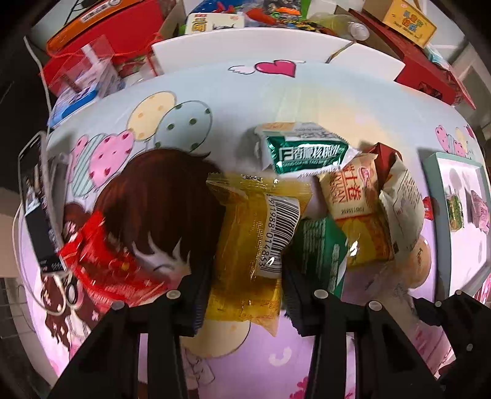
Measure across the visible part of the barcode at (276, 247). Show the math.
Real size ≈ 4.5 cm
Opposite edges: (273, 277), (283, 196)
Size in the image = sqrt((283 - 273)^2 + (277 - 196)^2) = 82 px
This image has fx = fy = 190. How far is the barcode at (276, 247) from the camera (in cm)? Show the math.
Distance from the camera = focal length * real size / size in the image = 190 * 4.5 / 82 = 10.4 cm
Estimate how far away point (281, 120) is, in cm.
16.1
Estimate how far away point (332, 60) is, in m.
0.190
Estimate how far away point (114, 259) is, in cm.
11.5
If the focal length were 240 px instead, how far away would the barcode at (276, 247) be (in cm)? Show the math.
Distance from the camera = focal length * real size / size in the image = 240 * 4.5 / 82 = 13.2 cm
